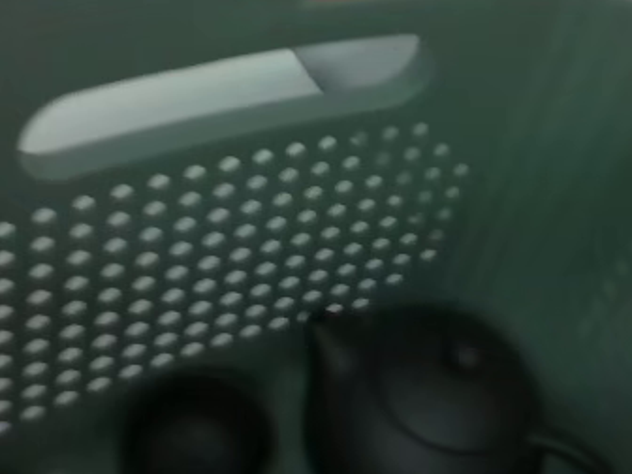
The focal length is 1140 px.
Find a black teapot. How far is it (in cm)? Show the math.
Location: (426, 437)
Edges: (306, 434), (541, 414)
Apparent size = √((541 - 306)² + (434 - 414)²) = 236 px
Physical size ≈ 7.4 cm
Distance = focal length · physical size / apparent size = 1140 · 7.4 / 236 = 35.7 cm
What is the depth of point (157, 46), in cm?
26.5
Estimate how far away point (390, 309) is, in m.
0.39
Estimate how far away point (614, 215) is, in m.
0.36
